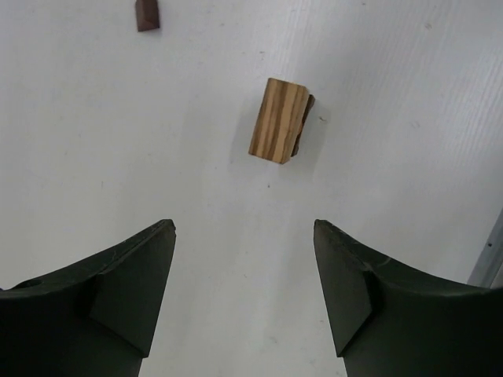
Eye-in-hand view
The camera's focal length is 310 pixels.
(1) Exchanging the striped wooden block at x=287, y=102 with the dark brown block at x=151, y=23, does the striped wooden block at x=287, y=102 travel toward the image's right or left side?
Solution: Left.
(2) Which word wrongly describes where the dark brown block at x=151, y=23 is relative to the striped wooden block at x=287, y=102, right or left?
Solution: Right.
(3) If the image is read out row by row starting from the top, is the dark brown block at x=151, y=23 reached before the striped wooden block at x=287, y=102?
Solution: Yes.
